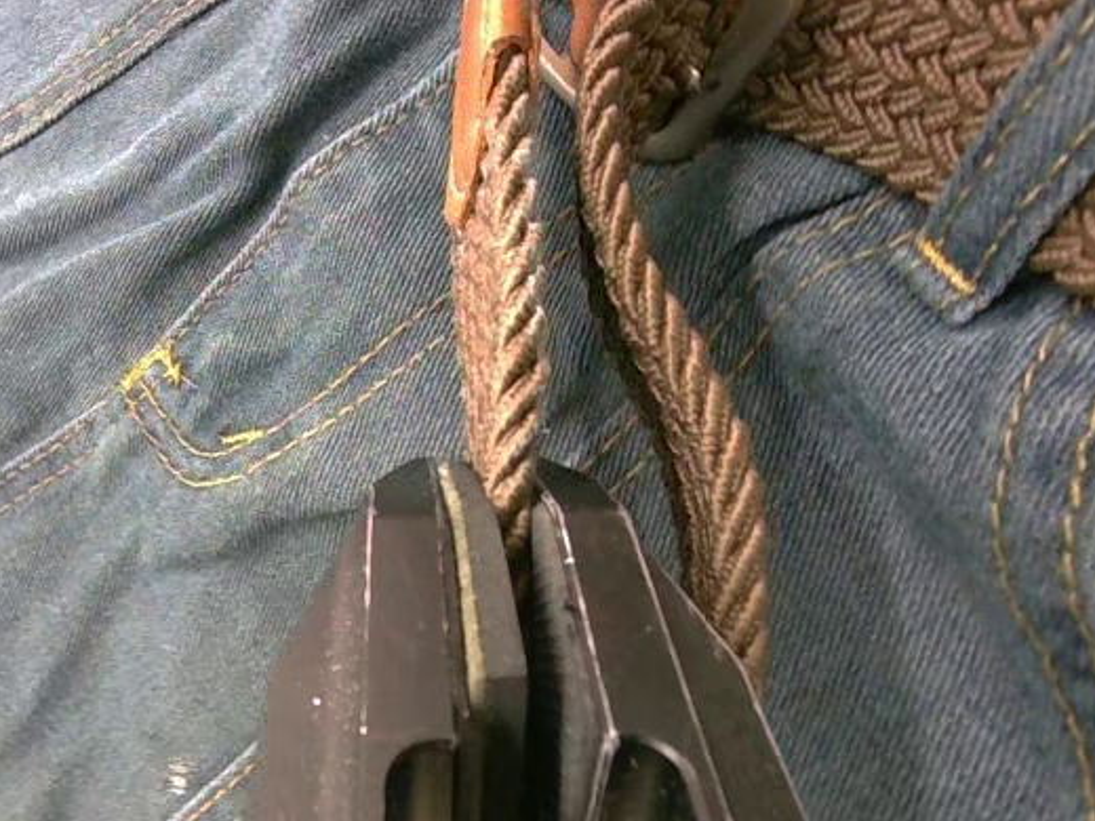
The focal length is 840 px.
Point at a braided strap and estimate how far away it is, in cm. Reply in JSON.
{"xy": [500, 316], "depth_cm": 8.1}
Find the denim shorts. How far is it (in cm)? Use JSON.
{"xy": [106, 377], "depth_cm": 17.0}
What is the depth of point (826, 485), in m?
0.108
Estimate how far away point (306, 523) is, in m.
0.145
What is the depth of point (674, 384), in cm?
8.4
